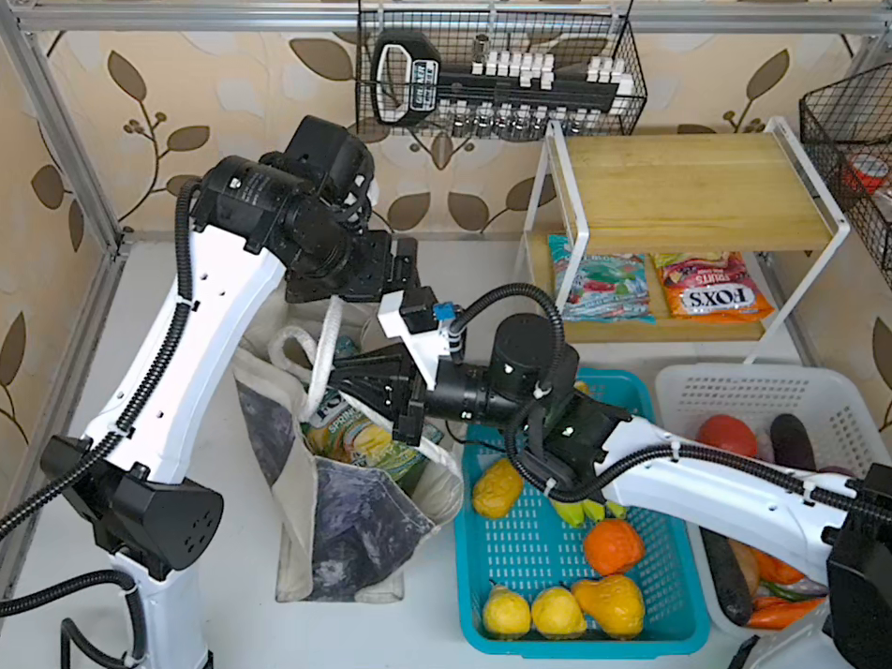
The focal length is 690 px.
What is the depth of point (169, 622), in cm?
58.6
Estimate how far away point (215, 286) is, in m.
0.488
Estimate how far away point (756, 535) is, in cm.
49.6
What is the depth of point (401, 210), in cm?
123.0
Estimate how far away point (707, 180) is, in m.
0.827
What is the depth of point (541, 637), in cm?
79.3
